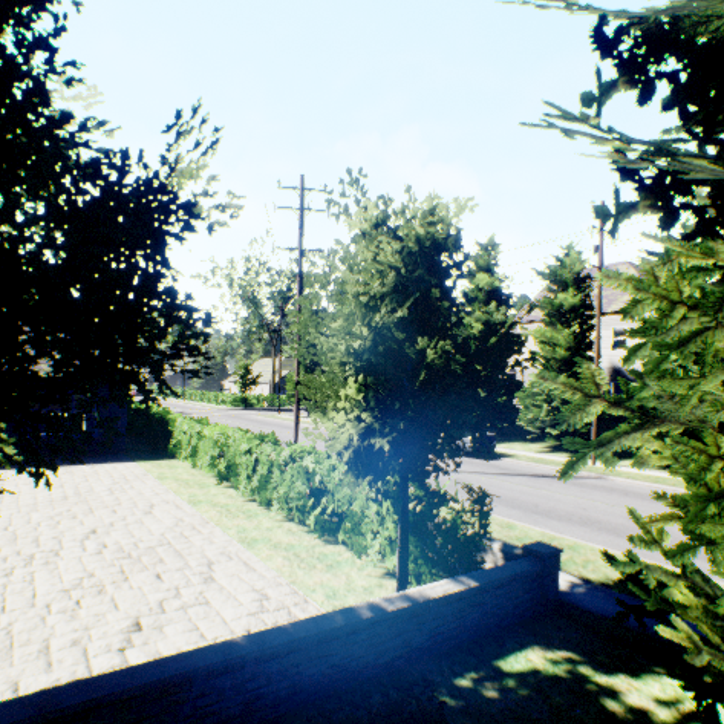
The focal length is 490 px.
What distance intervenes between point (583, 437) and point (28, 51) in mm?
27055

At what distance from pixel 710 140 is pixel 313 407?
6.49 m

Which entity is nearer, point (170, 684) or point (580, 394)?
point (580, 394)

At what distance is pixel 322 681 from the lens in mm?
5174

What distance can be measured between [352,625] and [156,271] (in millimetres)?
4838

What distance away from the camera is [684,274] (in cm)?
273

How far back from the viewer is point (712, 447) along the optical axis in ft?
7.76

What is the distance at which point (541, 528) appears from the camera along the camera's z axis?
38.3ft

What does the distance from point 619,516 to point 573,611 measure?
23.9 ft

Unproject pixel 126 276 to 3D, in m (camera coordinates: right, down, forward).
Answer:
(-2.51, -0.90, 5.23)

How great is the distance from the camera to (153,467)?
743 inches

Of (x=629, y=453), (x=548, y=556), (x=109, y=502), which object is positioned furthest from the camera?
(x=629, y=453)

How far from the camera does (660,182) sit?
280 centimetres

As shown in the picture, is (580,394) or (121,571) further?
(121,571)

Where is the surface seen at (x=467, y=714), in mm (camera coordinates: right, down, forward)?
(1119, 3748, 4994)

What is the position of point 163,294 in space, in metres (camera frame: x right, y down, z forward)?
(-2.10, -0.70, 5.17)

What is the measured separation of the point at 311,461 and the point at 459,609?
5170 millimetres

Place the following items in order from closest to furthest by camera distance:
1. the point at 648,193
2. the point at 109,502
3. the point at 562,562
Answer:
1. the point at 648,193
2. the point at 562,562
3. the point at 109,502

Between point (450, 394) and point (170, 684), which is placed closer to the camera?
point (170, 684)

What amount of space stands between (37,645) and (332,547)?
18.0 ft

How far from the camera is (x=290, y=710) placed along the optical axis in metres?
4.93

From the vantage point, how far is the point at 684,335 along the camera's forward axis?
255 cm

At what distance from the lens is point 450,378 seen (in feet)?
22.4
